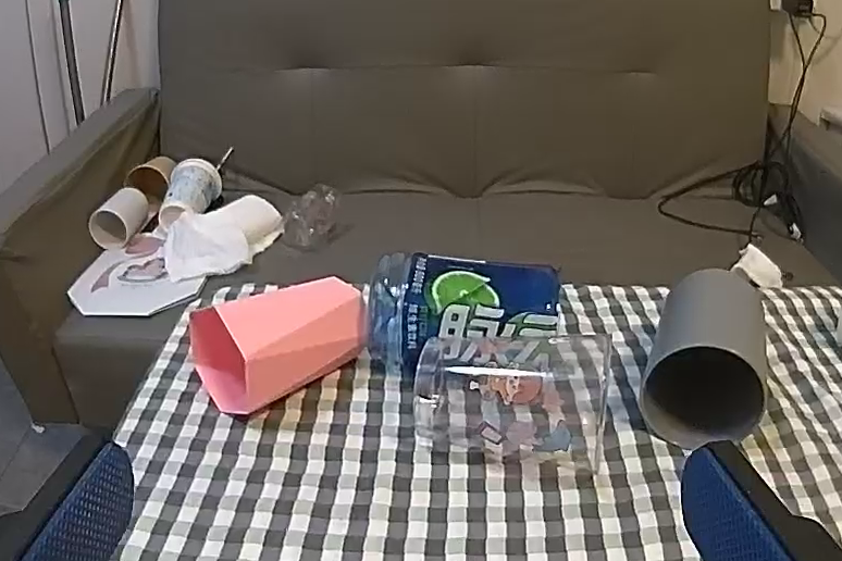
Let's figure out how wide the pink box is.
5.8cm.
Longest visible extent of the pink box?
10.4cm.
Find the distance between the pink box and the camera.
34.5cm.
